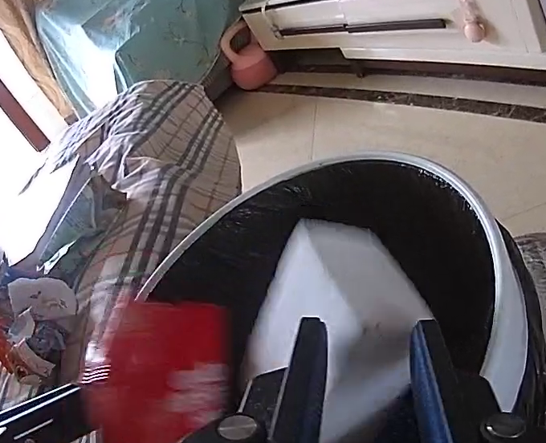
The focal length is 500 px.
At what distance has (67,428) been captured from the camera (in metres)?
0.174

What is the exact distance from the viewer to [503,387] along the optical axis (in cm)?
12.7

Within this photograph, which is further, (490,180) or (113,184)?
(490,180)

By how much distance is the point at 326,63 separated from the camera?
1.565 metres

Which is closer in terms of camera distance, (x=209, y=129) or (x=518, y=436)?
(x=518, y=436)

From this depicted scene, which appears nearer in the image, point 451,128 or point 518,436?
point 518,436

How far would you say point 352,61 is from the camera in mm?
1442

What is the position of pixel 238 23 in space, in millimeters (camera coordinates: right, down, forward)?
(-145, -731, 1743)

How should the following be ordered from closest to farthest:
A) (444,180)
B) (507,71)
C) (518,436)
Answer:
(518,436)
(444,180)
(507,71)

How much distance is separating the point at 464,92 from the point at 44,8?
1974mm

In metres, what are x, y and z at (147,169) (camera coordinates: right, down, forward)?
(-0.124, -0.049, 0.473)

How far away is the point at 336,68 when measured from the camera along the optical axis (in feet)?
5.086

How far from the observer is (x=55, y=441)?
0.550 feet

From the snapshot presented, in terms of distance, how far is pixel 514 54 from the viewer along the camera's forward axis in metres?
0.937

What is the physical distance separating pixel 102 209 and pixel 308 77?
137.9 cm

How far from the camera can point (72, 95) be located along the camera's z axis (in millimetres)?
2283

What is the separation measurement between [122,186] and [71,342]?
0.610 ft

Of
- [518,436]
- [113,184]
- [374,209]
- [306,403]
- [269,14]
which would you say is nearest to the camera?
[518,436]

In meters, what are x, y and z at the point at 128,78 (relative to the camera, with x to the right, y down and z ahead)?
(-0.525, -0.495, 1.651)

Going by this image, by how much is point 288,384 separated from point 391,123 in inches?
47.01

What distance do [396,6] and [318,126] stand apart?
429 mm

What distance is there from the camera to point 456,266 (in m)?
0.217

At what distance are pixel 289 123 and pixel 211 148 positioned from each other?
92.2 cm
